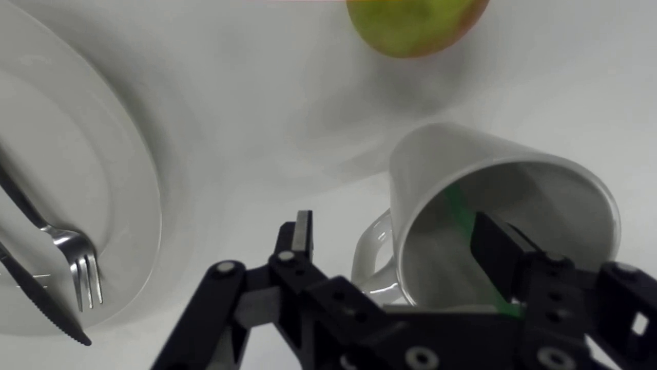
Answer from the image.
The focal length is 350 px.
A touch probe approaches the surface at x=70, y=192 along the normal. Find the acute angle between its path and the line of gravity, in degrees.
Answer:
1
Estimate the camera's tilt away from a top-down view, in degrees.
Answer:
23
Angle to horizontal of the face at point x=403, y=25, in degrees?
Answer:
34
